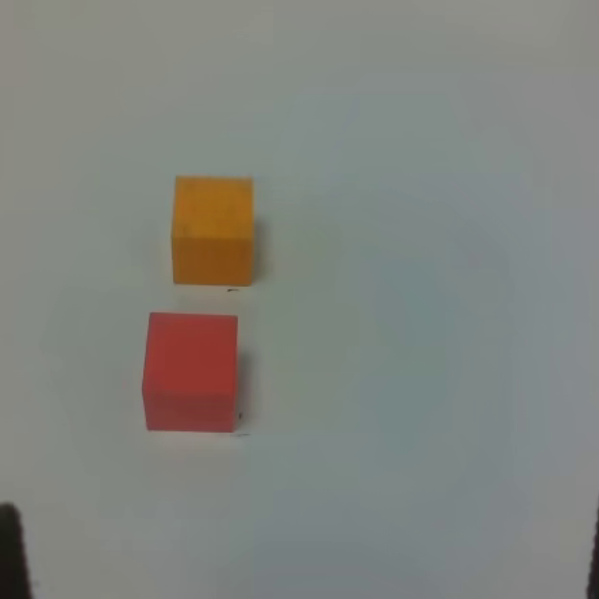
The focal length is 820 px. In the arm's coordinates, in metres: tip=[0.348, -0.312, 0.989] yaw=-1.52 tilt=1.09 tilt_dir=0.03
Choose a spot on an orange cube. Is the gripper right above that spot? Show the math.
Orange cube: pixel (211, 229)
Spot straight below the gripper: below the picture
Offset right in the picture ≈ -0.019 m
Offset up in the picture ≈ 0.247 m
Picture right, in the arm's axes = (cos(yaw), sin(yaw)) = (cos(-1.52), sin(-1.52)) = (0.051, -0.999)
Picture up, in the arm's axes = (-sin(yaw), cos(yaw)) = (0.999, 0.051)
Move = offset right × picture right + offset up × picture up = -0.019 × (0.051, -0.999) + 0.247 × (0.999, 0.051) = (0.246, 0.032) m
Goal = tip + move = (0.348, -0.312) + (0.246, 0.032) = (0.594, -0.280) m
Distance to move = √(0.246² + 0.032²) = 0.248 m
Lined up (within 0.02 m)? 0.248 ≥ 0.02, so no
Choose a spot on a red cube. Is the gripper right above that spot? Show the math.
Red cube: pixel (189, 365)
Spot straight below the gripper: below the picture
Offset right in the picture ≈ -0.026 m
Offset up in the picture ≈ 0.167 m
Picture right, in the arm's axes = (cos(yaw), sin(yaw)) = (cos(-1.52), sin(-1.52)) = (0.051, -0.999)
Picture up, in the arm's axes = (-sin(yaw), cos(yaw)) = (0.999, 0.051)
Move = offset right × picture right + offset up × picture up = -0.026 × (0.051, -0.999) + 0.167 × (0.999, 0.051) = (0.166, 0.034) m
Goal = tip + move = (0.348, -0.312) + (0.166, 0.034) = (0.514, -0.278) m
Distance to move = √(0.166² + 0.034²) = 0.169 m
Lined up (within 0.02 m)? 0.169 ≥ 0.02, so no
